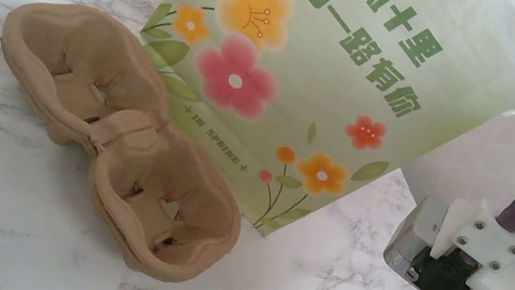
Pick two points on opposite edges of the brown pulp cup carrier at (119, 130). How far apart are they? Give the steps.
Real size ≈ 21.4 cm
Edges: (43, 3), (203, 269)
Apparent size = √((203 - 43)² + (269 - 3)²) = 310 px
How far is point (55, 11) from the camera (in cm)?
29.4
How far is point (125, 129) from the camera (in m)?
0.290
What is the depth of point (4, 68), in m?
0.309
